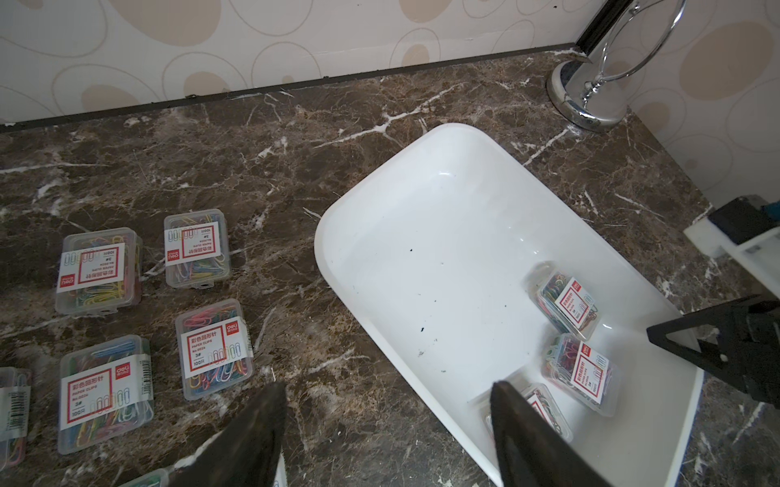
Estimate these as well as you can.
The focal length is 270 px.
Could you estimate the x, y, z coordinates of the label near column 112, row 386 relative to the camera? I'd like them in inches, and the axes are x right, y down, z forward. (-8.5, 4.2, 8.4)
